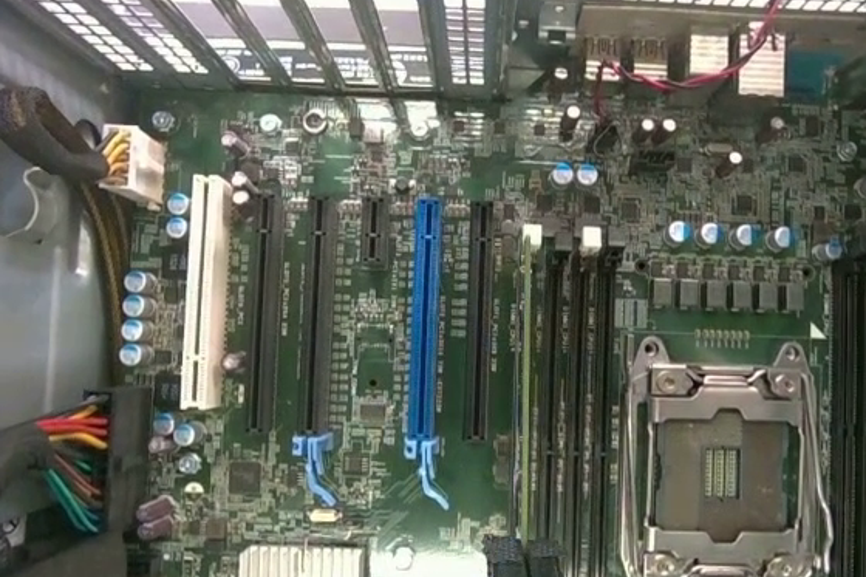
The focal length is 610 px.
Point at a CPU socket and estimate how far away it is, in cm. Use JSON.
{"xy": [719, 443], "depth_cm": 23.4}
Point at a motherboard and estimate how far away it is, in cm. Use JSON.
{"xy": [531, 319], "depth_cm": 23.5}
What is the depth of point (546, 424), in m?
0.233
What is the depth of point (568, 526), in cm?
23.2
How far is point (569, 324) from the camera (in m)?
0.236
